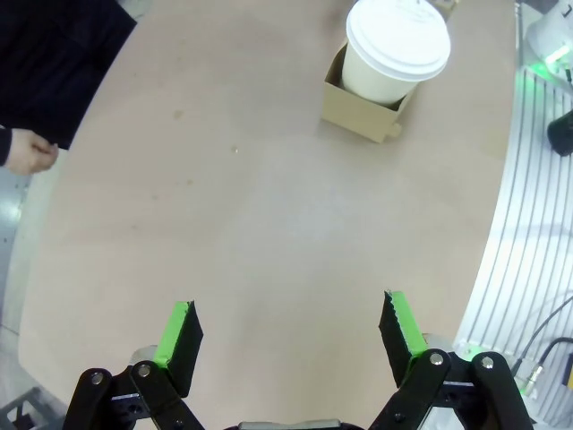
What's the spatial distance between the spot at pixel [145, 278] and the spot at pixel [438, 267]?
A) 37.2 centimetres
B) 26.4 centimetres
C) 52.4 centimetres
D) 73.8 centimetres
A
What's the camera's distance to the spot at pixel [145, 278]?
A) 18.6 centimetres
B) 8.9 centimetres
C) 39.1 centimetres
C
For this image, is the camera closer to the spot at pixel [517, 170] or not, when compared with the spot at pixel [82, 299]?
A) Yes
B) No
B
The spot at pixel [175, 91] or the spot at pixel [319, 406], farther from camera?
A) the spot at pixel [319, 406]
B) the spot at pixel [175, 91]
B
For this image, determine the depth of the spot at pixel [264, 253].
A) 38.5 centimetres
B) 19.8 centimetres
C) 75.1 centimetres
A
